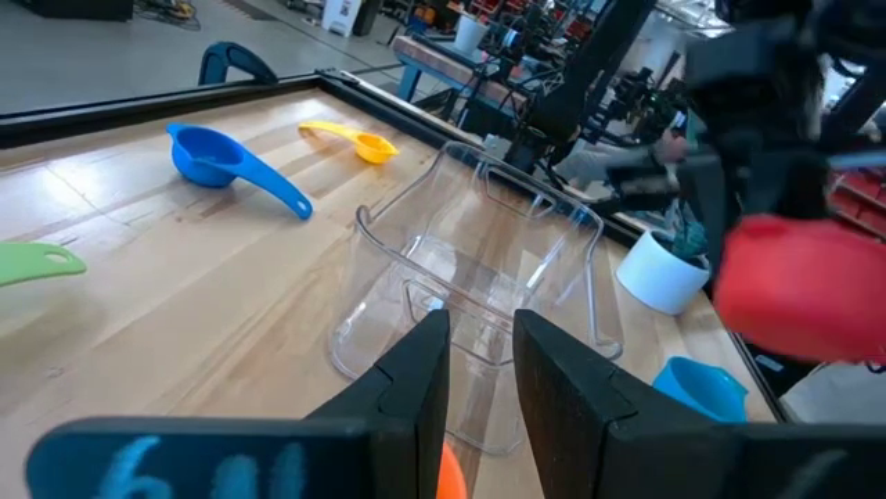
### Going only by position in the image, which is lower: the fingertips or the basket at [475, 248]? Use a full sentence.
The fingertips are lower in the image.

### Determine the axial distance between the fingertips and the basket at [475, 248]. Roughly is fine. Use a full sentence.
Depth-wise, along the approach, the basket at [475, 248] lies in front of the fingers by 39 centimeters.

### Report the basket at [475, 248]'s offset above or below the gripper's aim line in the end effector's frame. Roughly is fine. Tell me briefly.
It's 12 centimeters down in the gripper's frame.

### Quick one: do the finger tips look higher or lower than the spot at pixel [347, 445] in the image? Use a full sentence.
In the image, the finger tips appear higher than the spot at pixel [347, 445].

